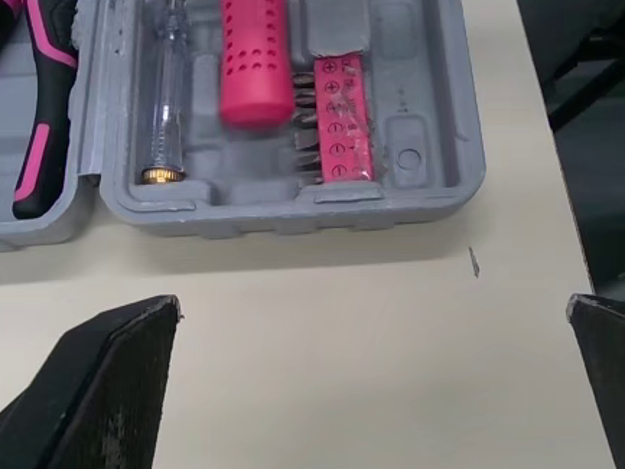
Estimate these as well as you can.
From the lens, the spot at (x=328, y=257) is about 18.5 cm away.
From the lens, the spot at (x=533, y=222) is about 18.8 cm away.
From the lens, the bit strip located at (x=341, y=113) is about 19.2 cm away.
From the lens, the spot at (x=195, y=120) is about 19.9 cm away.
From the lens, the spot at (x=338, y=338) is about 17.5 cm away.
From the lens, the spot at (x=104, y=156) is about 18.5 cm away.
